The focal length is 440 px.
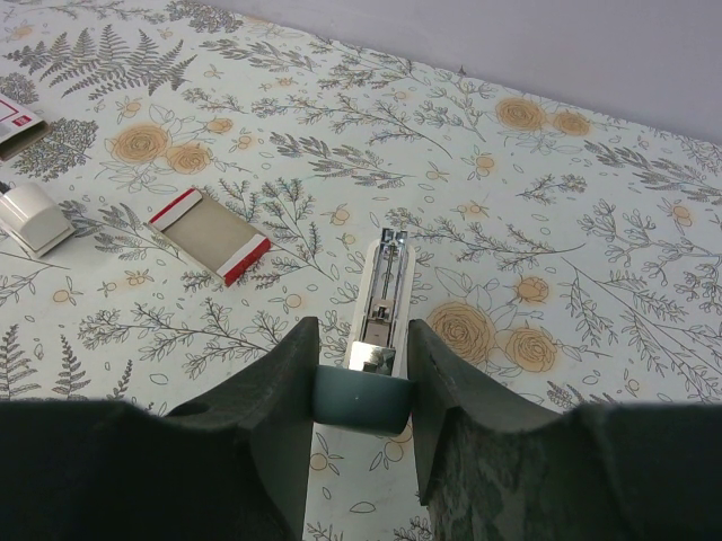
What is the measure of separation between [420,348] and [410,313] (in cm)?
13.8

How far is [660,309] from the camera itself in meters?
0.26

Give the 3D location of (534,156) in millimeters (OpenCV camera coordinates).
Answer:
(126, -89, 326)

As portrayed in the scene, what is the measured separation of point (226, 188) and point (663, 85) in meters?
0.33

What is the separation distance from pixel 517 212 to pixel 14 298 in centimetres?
31.4

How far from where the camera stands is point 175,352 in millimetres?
239

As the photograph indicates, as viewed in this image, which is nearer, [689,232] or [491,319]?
[491,319]

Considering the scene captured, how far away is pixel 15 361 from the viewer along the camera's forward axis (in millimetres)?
233

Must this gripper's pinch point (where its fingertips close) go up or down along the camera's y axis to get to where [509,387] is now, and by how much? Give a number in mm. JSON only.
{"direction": "down", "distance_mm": 41}

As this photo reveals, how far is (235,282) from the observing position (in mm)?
262

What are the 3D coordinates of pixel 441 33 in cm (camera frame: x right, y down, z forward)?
(6.3, -19.9, 35.9)

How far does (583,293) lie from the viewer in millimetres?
267

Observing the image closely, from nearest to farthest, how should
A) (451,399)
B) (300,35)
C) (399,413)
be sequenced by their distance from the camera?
1. (451,399)
2. (399,413)
3. (300,35)

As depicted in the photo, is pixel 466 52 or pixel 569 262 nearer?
pixel 569 262

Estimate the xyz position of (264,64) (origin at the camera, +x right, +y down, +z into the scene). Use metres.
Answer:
(-0.085, -0.179, 0.373)

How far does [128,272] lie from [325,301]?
12.0 centimetres

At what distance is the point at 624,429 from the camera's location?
0.03 m

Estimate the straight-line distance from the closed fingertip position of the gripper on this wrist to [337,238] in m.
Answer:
0.14

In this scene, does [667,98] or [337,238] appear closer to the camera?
[337,238]

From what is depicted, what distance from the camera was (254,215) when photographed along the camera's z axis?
28.8 cm

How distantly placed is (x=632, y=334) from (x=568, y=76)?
0.704 ft

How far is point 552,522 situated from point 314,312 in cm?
21.6

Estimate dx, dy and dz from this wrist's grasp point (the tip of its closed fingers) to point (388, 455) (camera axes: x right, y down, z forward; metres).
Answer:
(0.012, 0.070, 0.066)

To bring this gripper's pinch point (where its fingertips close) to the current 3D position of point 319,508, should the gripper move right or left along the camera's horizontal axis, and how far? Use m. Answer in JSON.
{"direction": "left", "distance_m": 0.020}

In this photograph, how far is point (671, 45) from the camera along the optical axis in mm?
305

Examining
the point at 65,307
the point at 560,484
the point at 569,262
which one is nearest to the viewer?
the point at 560,484

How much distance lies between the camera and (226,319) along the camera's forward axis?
0.819 ft
